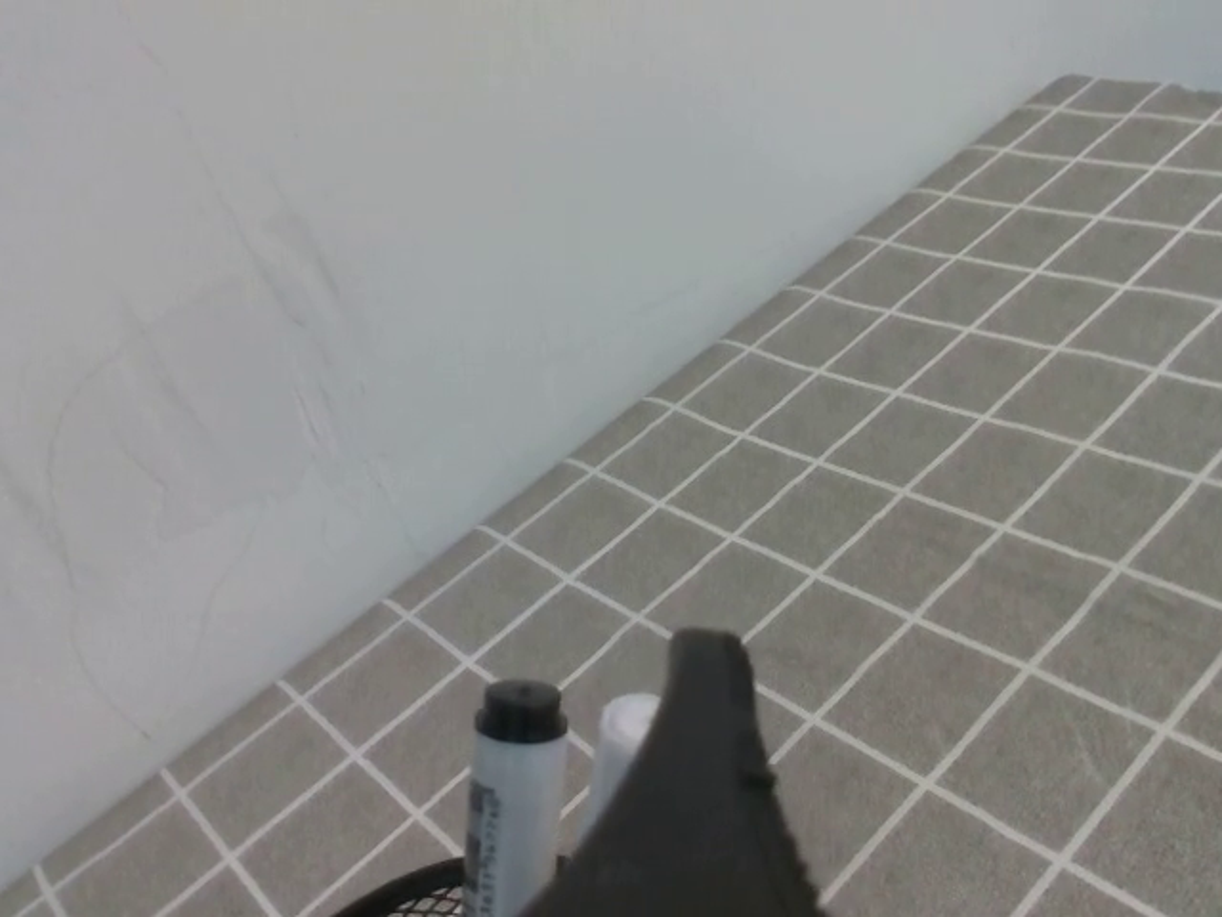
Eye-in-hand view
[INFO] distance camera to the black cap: 18 centimetres
